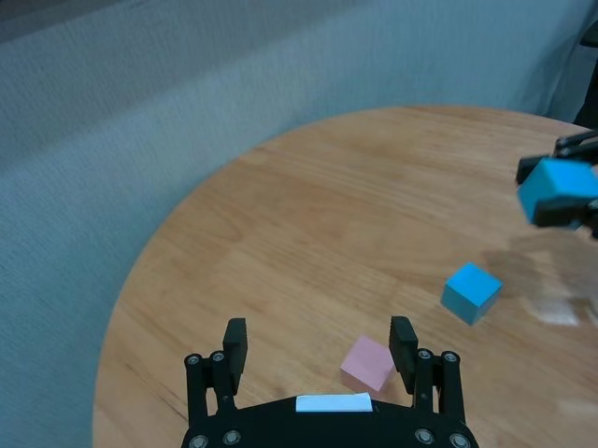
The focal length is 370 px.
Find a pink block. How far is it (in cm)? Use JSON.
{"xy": [366, 365], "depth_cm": 25.2}
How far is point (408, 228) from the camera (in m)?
0.368
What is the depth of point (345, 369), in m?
0.252
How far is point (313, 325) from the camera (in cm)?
31.2
